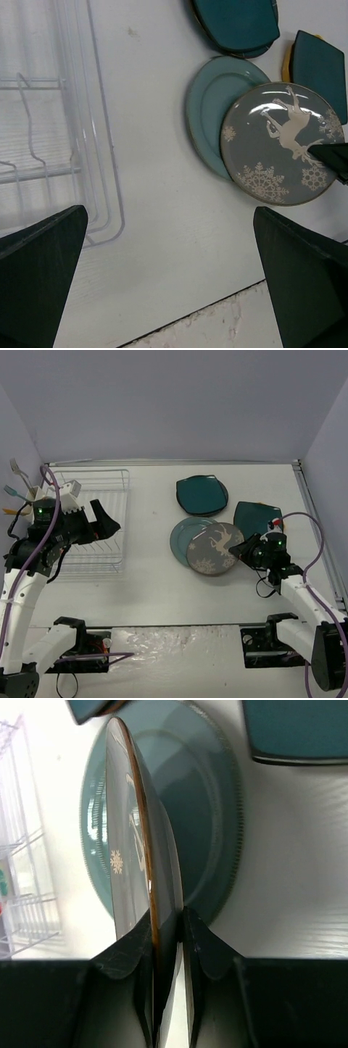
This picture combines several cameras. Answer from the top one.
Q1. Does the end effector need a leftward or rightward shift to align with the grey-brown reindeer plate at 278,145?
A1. Right

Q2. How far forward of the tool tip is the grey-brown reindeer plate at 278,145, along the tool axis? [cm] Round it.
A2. Approximately 27 cm

